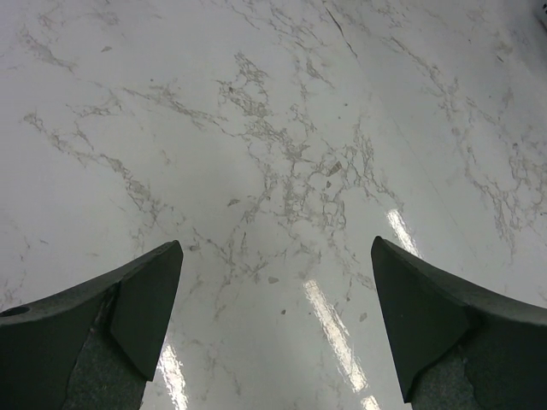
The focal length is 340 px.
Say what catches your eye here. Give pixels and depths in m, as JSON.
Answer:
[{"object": "white worktop", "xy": [282, 128], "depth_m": 0.397}]

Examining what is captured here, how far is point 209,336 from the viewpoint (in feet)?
1.038

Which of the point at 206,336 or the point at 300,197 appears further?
the point at 300,197

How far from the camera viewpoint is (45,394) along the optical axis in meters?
0.067

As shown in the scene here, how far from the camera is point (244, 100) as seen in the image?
396 millimetres

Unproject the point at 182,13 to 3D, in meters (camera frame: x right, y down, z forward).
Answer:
(-0.119, -0.240, 0.413)

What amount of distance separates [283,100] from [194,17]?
0.154 meters

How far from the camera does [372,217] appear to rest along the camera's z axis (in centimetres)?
38.9

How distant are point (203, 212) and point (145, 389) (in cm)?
24.7

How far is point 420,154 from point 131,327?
41.4cm

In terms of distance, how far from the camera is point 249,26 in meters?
0.429

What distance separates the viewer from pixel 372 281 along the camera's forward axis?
0.367 m

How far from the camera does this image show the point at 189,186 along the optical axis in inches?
13.88

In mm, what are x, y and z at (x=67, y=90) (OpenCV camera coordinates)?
(-225, -123, 353)

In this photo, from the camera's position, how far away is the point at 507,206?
0.437 meters

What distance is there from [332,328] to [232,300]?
108 millimetres

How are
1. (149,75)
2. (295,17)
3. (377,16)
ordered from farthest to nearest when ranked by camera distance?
(377,16), (295,17), (149,75)

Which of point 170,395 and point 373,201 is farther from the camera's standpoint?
point 373,201
